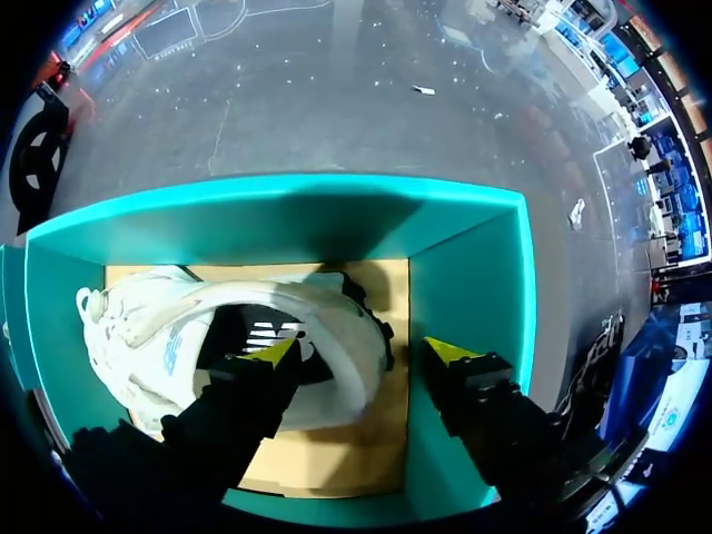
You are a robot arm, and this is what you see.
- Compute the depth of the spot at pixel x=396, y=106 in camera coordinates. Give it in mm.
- 235 mm
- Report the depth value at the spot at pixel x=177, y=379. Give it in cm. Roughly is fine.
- 7 cm
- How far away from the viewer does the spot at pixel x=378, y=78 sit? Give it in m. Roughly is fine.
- 0.24 m
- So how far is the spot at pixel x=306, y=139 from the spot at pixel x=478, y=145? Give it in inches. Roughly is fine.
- 8 in
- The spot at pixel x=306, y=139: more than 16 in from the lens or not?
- no
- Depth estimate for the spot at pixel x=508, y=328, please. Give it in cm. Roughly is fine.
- 8 cm
